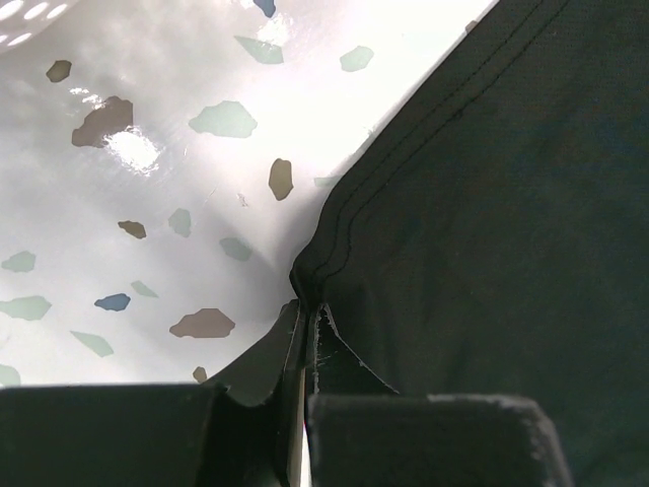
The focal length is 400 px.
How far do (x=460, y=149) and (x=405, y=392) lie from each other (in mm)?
105

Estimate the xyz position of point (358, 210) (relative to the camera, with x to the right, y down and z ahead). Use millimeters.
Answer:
(10, -13, 143)

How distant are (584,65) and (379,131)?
0.08 m

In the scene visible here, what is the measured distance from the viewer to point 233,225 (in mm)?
136

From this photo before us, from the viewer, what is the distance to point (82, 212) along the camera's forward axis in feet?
0.41

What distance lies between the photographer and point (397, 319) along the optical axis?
0.16 meters

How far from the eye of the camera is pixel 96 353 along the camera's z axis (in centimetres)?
14.1

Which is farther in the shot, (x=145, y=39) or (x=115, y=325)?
(x=115, y=325)

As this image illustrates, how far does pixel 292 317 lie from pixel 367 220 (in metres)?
0.05

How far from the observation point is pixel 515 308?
173 millimetres

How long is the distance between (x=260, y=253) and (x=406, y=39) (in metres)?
0.09

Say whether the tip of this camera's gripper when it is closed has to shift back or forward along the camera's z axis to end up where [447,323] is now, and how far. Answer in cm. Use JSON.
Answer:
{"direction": "forward", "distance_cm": 2.0}

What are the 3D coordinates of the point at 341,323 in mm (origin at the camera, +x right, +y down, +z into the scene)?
(4, 30, 156)

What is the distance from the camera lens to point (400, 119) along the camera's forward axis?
0.14m

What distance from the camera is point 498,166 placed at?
14.9 cm

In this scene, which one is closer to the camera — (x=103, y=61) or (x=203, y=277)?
(x=103, y=61)

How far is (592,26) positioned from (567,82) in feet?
0.06

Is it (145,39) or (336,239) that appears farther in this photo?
(336,239)

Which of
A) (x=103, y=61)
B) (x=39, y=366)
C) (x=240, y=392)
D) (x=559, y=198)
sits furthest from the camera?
(x=559, y=198)

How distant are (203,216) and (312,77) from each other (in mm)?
58

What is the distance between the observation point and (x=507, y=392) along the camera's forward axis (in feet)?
0.61

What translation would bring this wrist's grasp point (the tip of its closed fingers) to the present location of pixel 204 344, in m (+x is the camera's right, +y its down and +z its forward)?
(-0.040, 0.012, 0.001)

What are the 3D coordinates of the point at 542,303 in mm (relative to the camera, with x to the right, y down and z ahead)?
(94, 25, 175)

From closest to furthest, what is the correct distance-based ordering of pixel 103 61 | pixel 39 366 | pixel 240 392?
pixel 240 392
pixel 103 61
pixel 39 366

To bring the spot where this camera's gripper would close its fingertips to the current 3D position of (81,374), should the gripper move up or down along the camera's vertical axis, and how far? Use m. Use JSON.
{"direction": "down", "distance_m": 0.022}

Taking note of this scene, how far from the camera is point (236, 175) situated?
131mm

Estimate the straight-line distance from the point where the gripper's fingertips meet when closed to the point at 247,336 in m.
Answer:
0.03
